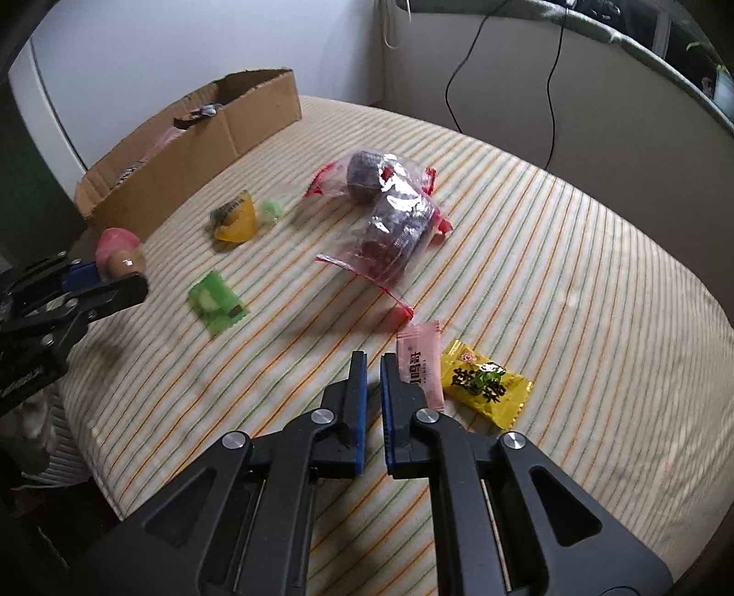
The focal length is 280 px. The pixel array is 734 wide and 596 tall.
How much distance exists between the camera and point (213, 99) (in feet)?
0.953

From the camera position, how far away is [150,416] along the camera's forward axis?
0.374 feet

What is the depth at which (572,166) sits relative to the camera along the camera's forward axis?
0.398m

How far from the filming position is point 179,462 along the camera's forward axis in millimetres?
102

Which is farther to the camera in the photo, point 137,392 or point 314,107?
point 314,107

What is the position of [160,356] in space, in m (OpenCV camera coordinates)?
(-0.126, 0.040, 0.133)

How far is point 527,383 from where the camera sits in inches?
4.63

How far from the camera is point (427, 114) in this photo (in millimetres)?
520

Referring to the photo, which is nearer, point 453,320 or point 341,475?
point 341,475

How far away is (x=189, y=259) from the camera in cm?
17.2

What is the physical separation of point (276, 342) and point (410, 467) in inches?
3.81

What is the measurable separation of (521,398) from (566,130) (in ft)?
1.652

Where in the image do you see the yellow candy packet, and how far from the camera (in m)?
[484, 390], 0.114 m

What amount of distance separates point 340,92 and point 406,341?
1.844ft

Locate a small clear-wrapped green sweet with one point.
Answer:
(272,210)

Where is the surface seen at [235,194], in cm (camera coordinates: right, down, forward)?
(-11.1, -8.0, 20.8)

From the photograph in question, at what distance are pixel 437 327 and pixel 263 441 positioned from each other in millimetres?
86

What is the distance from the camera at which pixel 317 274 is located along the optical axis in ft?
0.524

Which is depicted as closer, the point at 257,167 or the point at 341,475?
the point at 341,475
